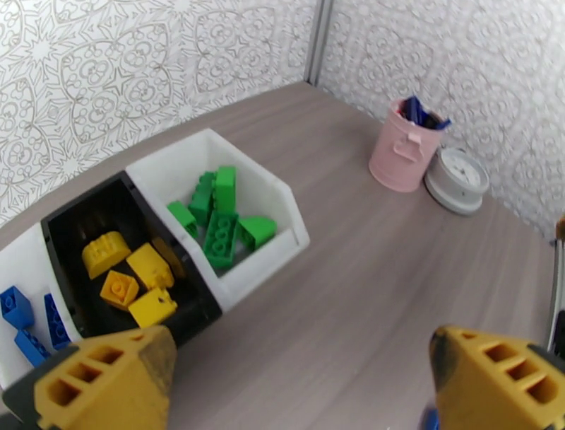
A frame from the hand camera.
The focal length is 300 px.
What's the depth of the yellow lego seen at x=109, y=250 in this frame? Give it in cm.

27

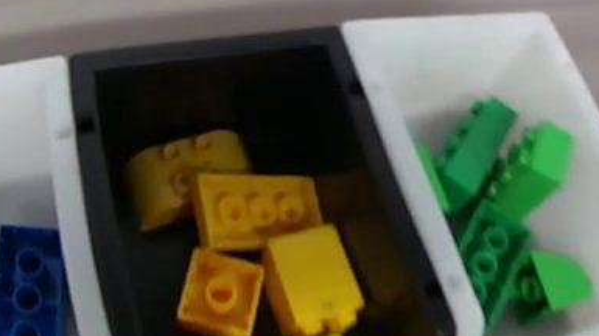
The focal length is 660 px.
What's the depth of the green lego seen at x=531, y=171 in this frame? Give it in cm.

30

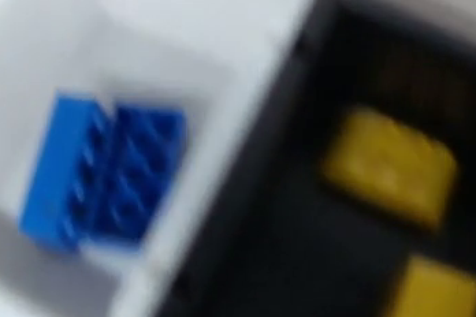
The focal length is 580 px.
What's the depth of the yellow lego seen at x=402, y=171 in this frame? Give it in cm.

24

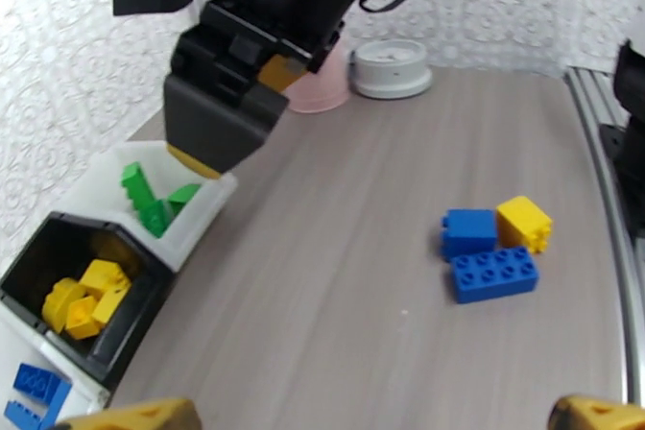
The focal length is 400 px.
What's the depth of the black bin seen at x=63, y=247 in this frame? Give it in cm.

34

